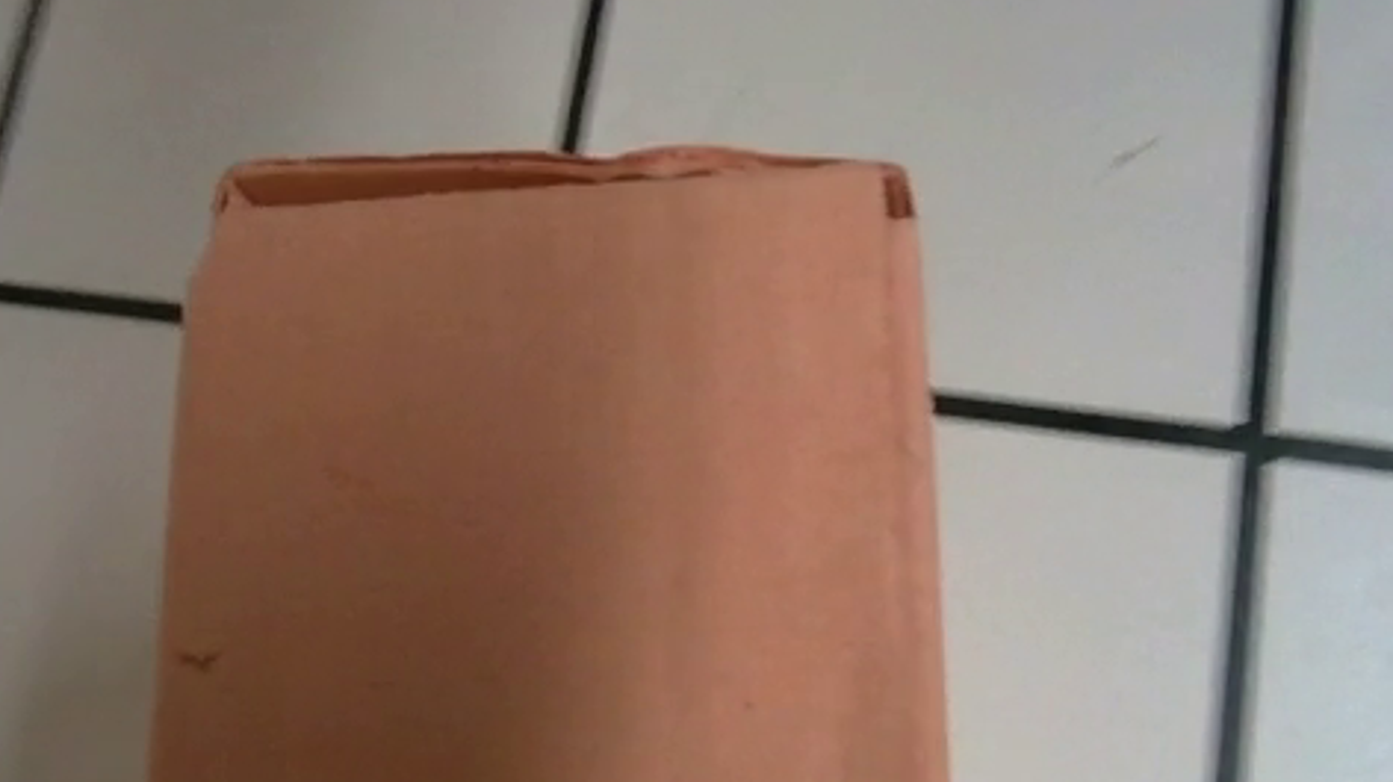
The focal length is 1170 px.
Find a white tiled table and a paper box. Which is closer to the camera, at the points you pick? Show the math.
White tiled table: pixel (1102, 54), depth ≈ 16.8 cm
Paper box: pixel (556, 674), depth ≈ 6.5 cm
Comparison: 6.5 < 16.8
Closer to the camera: paper box
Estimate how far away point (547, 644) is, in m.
0.065
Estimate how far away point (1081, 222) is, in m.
0.163
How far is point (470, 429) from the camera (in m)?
0.067
